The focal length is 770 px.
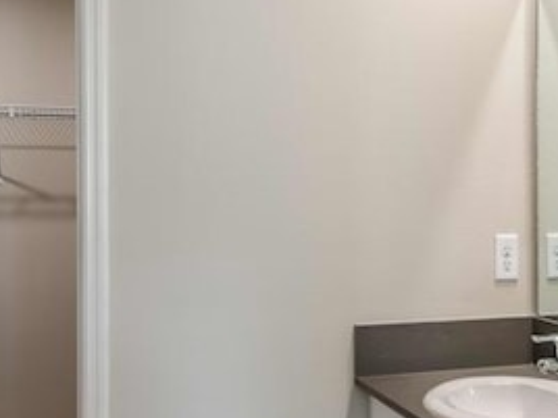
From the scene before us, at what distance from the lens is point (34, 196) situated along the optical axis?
3438 mm

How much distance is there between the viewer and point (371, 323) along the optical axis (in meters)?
1.92

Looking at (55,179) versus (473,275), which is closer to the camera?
(473,275)

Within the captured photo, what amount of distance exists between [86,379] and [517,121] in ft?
4.10

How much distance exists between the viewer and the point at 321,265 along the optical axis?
6.18 feet

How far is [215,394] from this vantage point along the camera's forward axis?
1821 millimetres

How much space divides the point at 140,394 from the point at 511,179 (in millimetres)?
1078

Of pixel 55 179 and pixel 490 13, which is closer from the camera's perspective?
pixel 490 13

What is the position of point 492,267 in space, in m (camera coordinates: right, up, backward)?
(0.56, -0.15, -2.00)

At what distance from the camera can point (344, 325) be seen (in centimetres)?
190

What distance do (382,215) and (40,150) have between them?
2.01 meters

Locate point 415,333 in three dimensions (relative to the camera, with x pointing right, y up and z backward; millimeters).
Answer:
(346, -315, -1933)

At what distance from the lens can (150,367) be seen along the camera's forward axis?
178cm

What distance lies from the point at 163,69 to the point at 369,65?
1.65 ft

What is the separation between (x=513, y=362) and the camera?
2.01m

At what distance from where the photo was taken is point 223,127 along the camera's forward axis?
5.96ft

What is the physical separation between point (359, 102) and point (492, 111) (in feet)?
1.22

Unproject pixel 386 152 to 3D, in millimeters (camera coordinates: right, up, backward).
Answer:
(270, 141, -1917)

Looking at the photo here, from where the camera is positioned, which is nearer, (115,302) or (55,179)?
(115,302)

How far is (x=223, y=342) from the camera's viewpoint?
71.8 inches

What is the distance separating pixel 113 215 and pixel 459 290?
0.89m
